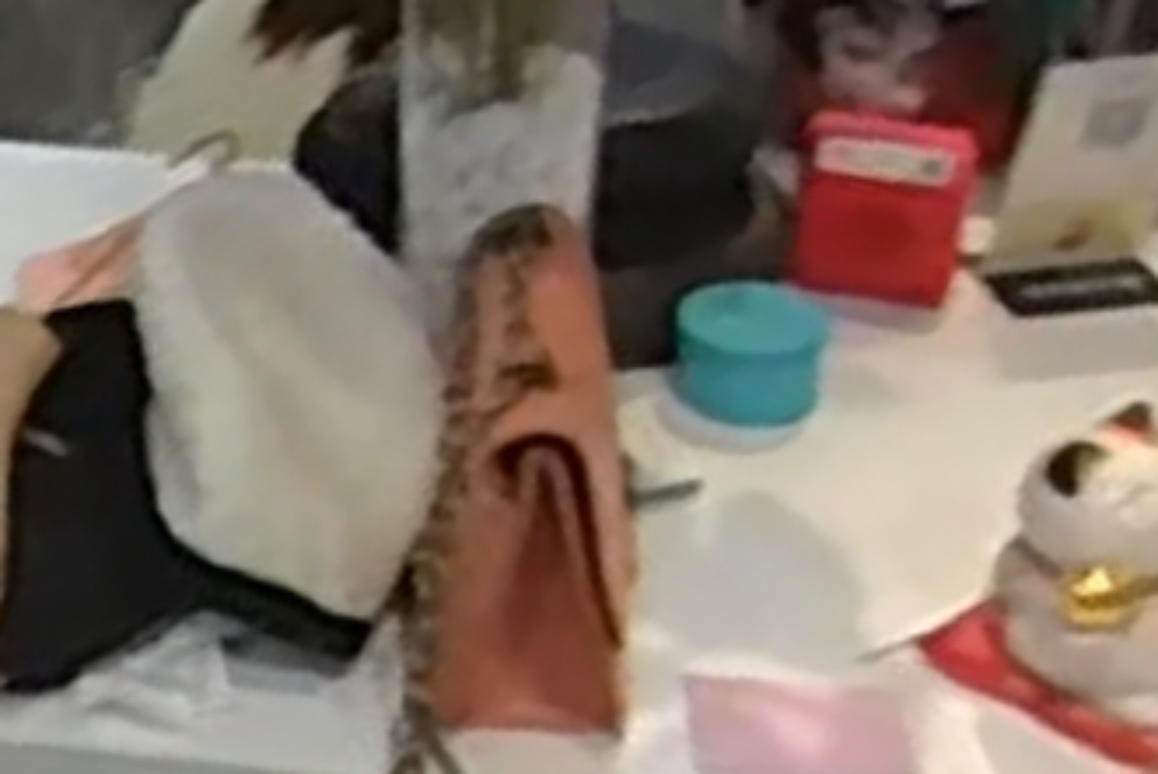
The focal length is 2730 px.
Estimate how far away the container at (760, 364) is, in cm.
143.7
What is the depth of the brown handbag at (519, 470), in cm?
121.2
